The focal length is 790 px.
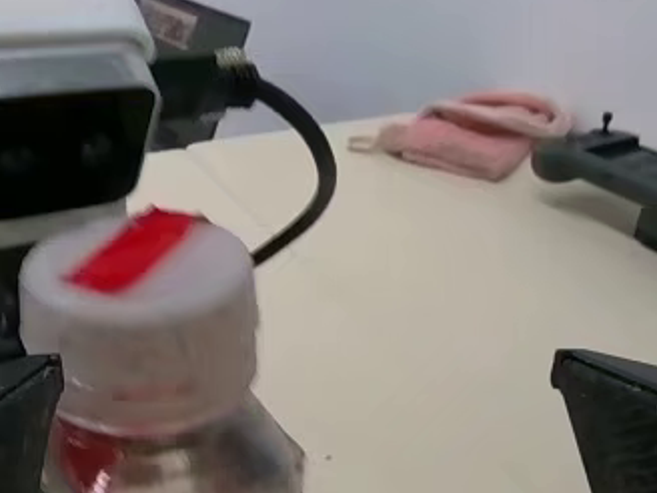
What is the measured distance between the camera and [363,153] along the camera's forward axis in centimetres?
85.7

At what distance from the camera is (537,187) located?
31.36 inches

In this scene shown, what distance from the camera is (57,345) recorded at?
0.423 ft

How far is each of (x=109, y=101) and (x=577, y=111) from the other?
2.585 feet

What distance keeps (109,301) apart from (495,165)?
72.0 centimetres

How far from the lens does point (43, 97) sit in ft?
0.524

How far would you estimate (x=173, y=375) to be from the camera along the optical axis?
5.01 inches

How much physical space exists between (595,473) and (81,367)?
0.079m

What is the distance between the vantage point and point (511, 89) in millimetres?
954

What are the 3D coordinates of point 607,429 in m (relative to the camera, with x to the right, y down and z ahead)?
(0.032, 0.021, 0.093)

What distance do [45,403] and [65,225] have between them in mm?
106

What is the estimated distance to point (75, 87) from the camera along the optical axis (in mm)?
163

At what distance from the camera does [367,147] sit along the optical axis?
2.826 feet

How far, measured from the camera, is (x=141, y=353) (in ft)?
0.408

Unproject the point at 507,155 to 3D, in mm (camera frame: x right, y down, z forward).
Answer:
(179, -90, 831)

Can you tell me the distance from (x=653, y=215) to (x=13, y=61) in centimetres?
60.9

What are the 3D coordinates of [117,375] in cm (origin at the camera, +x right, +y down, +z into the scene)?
(-3.5, 2.1, 12.5)
